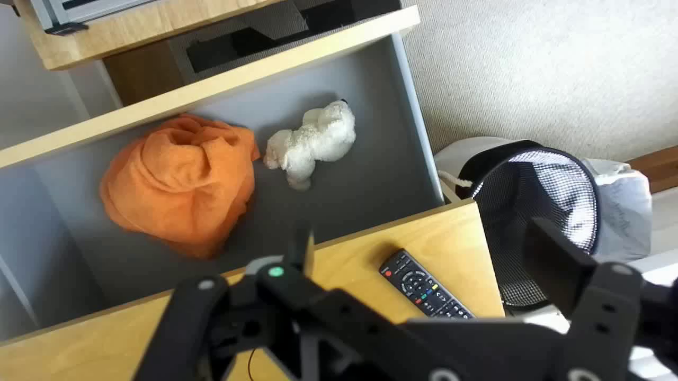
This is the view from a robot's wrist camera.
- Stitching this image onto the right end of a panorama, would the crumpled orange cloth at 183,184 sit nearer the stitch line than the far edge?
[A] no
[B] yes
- B
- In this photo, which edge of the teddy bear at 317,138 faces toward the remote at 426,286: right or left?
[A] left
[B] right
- B
